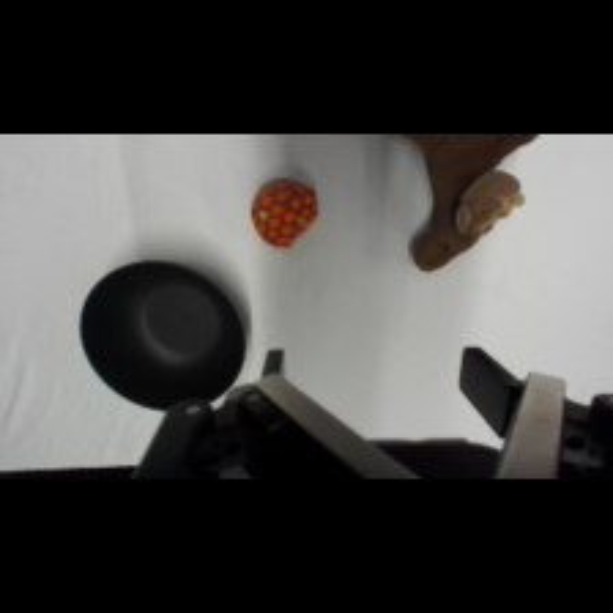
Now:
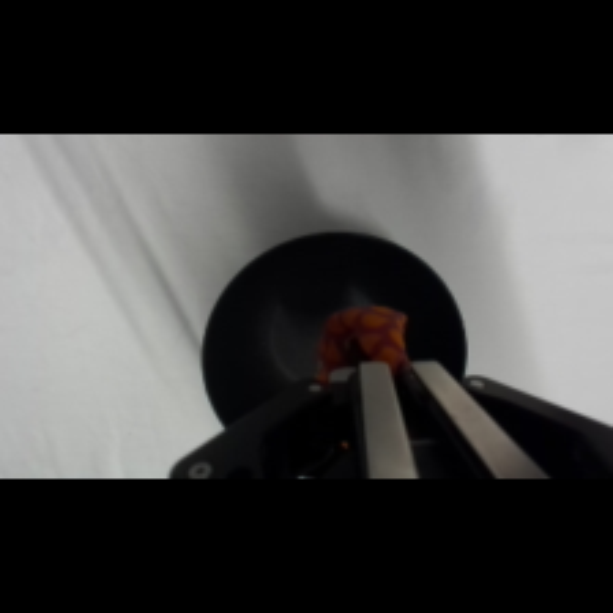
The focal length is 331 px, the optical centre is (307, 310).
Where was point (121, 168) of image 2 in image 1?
[81, 164]
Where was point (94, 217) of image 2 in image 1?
[51, 187]
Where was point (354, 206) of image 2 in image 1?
[226, 248]
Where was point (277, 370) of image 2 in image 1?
[143, 329]
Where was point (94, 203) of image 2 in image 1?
[54, 178]
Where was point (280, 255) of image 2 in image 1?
[152, 266]
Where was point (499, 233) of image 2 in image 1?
[312, 300]
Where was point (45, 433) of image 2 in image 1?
out of view
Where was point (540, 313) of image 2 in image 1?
[324, 357]
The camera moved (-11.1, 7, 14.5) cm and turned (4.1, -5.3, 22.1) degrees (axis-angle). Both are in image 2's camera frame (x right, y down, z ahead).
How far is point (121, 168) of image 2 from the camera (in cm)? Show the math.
Same point in image 1: (81, 164)
Lens distortion: small
With the camera's turn undone = (81, 164) rotated by (-4.1, 5.3, -22.1) degrees = (96, 280)
Disparity in y = 280 − 168 = 112 px
Pixels from centre = 280 − 310 = -30 px
Depth = (focal length × move down − pixels from centre × move ahead) / disparity = (331 × 7 − (-30) × 14.5) / 112 = (2317 − (-435)) / 112 = 2752 / 112 = 24.6 cm
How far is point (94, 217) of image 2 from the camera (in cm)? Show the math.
Same point in image 1: (51, 187)
Lens distortion: small
With the camera's turn undone = (51, 187) rotated by (-4.1, 5.3, -22.1) degrees = (79, 310)
Disparity in y = 310 − 217 = 93 px
Pixels from centre = 310 − 310 = 0 px
Depth = (focal length × move down − pixels from centre × move ahead) / disparity = (331 × 7 − 0 × 14.5) / 93 = (2317 − 0) / 93 = 2317 / 93 = 24.9 cm
